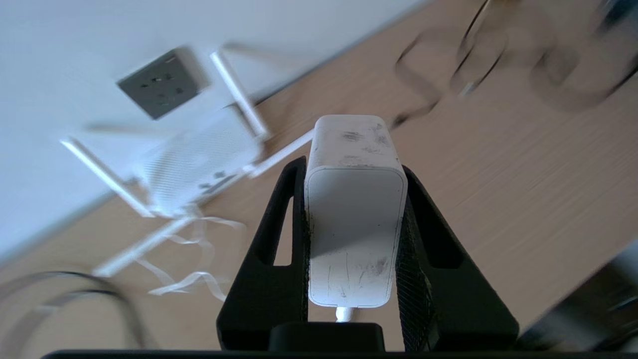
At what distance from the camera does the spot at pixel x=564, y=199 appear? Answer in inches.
Approximately 19.8 inches.
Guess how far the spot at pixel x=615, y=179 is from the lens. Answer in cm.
Approximately 50.8 centimetres.
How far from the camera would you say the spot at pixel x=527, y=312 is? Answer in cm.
Approximately 44.7 centimetres.
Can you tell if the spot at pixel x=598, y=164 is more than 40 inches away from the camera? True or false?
False.
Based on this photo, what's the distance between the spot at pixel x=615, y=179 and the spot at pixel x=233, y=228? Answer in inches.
Approximately 24.1 inches.
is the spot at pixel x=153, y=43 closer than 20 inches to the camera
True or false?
True.
